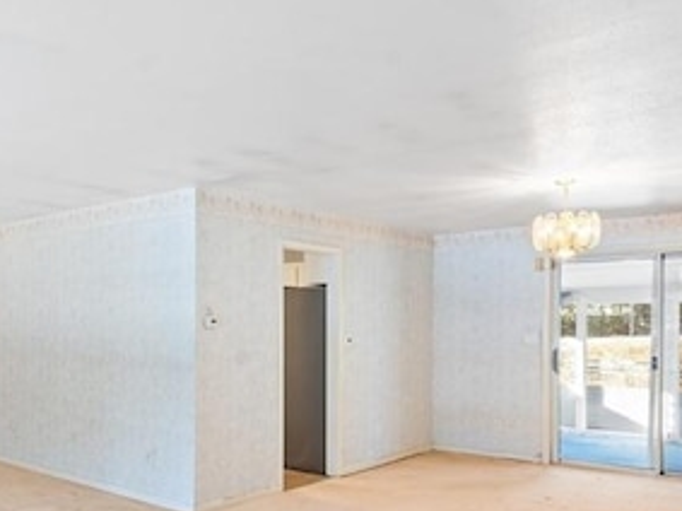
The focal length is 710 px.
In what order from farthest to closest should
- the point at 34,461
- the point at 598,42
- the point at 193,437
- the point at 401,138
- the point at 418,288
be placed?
the point at 418,288 → the point at 34,461 → the point at 193,437 → the point at 401,138 → the point at 598,42

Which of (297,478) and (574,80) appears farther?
(297,478)

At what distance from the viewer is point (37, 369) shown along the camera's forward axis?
20.5ft

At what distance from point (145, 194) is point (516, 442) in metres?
4.77

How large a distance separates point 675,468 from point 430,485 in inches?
104

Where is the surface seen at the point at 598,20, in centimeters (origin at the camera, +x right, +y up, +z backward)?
(83, 77, -270)

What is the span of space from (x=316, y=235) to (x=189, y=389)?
206 cm

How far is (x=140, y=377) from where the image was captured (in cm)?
540

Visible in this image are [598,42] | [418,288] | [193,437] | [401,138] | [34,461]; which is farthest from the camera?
[418,288]

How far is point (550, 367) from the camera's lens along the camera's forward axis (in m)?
7.70

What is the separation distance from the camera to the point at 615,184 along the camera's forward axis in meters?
5.57

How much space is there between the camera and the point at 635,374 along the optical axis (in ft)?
24.8

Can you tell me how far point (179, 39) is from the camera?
2621 mm

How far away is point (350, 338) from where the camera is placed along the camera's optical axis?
22.7ft

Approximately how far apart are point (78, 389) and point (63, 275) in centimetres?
105

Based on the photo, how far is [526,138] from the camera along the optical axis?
4198mm

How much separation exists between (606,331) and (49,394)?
563 cm

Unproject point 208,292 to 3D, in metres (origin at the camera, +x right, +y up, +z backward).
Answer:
(-1.02, -0.29, -5.28)

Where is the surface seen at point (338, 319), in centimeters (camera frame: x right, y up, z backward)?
(-6, -62, -675)

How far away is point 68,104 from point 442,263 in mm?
5760

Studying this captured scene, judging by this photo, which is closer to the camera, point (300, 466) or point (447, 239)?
point (300, 466)

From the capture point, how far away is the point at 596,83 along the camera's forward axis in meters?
3.37

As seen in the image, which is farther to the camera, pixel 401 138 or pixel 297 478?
pixel 297 478
